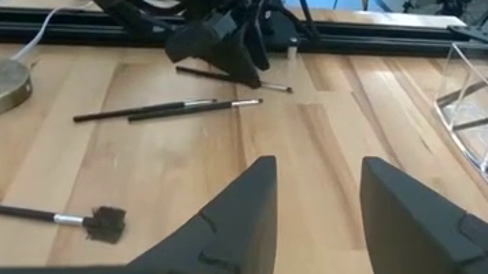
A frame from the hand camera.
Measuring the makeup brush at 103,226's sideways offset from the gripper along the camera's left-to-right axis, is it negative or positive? Negative
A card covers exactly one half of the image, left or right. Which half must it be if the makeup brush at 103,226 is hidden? Left
